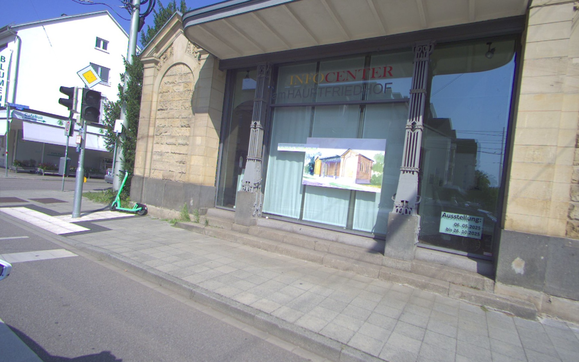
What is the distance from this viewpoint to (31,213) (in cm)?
760

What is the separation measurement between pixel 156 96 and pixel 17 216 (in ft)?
14.5

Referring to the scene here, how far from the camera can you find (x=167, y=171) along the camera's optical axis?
26.9ft

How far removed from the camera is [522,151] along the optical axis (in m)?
4.21

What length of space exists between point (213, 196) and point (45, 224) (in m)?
3.67

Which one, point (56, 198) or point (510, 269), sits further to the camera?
point (56, 198)

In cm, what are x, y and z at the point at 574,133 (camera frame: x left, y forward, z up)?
(-377, 395, 71)

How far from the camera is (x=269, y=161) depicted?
7333 mm

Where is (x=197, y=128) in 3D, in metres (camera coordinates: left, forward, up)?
(2.35, 7.53, 1.48)

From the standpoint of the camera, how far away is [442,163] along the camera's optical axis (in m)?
7.41

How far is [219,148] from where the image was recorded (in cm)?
778

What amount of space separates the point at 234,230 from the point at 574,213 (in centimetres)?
583

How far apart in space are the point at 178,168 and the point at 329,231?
4441 millimetres

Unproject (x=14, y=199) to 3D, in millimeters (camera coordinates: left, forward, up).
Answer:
(8722, 9389, -304)

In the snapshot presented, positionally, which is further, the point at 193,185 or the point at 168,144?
the point at 168,144

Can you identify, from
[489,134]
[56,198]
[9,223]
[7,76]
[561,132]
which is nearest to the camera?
[561,132]

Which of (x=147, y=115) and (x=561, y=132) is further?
(x=147, y=115)

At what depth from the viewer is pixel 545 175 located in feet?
13.4

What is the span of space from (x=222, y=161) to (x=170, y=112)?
2.09m

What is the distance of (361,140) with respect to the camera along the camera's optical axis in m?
5.97

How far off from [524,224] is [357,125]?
10.8 ft

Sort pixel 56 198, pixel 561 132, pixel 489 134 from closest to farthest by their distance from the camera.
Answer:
pixel 561 132 < pixel 489 134 < pixel 56 198

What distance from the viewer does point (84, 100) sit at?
25325 millimetres
